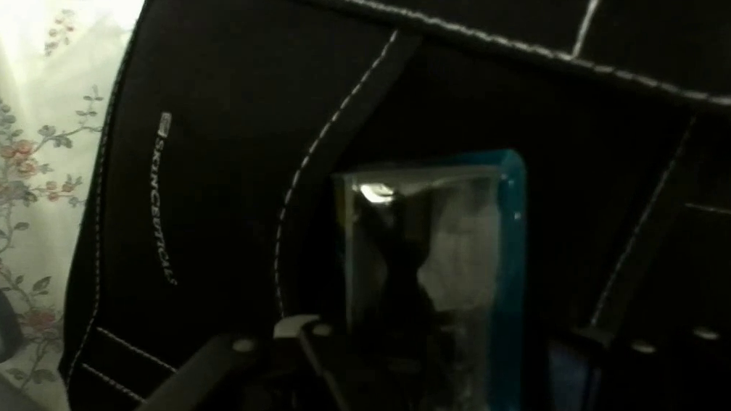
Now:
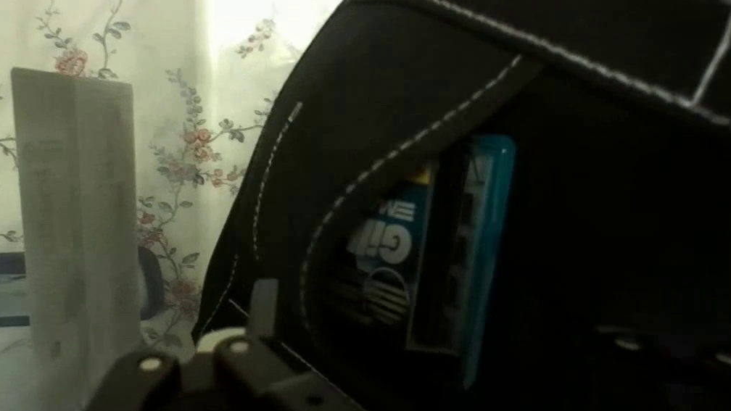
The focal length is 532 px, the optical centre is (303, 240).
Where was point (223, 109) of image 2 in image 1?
[40, 114]
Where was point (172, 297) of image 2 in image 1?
[32, 330]
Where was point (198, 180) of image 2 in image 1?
[29, 197]
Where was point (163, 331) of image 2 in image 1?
[30, 369]
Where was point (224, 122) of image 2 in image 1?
[44, 129]
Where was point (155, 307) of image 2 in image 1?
[13, 345]
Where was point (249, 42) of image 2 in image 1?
[50, 37]
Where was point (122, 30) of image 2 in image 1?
out of view
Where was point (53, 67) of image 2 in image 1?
out of view
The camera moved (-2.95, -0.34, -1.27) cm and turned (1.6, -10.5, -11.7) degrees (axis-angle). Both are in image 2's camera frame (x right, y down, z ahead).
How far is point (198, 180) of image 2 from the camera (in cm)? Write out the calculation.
In image 1: (29, 197)
Lens distortion: small
Corrected for the turn = (29, 197) rotated by (-1.6, 10.5, 11.7) degrees = (154, 173)
Parallax in x = 154 − 198 = -44 px
Pixels from centre = 154 − 303 = -149 px
Depth = (focal length × move right − pixels from centre × move ahead) / parallax = (532 × (-2.95) − (-149) × (-1.27)) / (-44) = (-1569.4 − 189.23) / (-44) = -1758.63 / (-44) = 40.0 cm
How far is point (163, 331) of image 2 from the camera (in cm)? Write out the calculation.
In image 1: (30, 369)
Lens distortion: small
Corrected for the turn = (30, 369) rotated by (-1.6, 10.5, 11.7) degrees = (122, 330)
Parallax in x = 122 − 163 = -41 px
Pixels from centre = 122 − 303 = -181 px
Depth = (focal length × move right − pixels from centre × move ahead) / parallax = (532 × (-2.95) − (-181) × (-1.27)) / (-41) = (-1569.4 − 229.87) / (-41) = -1799.27 / (-41) = 43.9 cm
